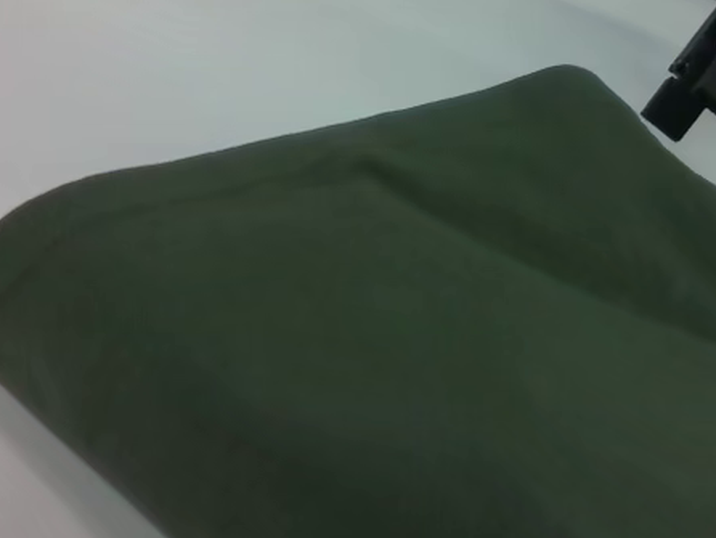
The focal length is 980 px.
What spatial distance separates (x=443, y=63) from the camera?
515mm

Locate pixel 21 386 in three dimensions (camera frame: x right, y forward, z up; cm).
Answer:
(-8.1, 23.9, -2.8)

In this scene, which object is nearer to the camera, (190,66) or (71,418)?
(71,418)

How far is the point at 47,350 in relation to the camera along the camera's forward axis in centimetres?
23.5

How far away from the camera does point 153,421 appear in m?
0.217

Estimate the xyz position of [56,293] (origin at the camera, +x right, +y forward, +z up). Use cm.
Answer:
(-7.3, 23.9, -0.6)

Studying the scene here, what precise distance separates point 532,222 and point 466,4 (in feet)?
1.024

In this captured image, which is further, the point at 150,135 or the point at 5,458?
the point at 150,135

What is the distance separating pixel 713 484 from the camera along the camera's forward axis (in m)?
0.239

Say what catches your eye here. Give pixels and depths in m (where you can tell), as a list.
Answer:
- table (119, 21): 0.464 m
- shirt (439, 405)

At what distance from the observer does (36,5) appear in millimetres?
457

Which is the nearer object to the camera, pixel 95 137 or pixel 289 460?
pixel 289 460

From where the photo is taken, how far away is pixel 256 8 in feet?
1.702

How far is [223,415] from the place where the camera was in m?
0.214

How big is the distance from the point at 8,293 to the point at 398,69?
291 millimetres

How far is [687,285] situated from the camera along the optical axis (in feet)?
1.085

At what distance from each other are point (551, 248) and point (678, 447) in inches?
3.75

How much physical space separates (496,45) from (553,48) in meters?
0.039
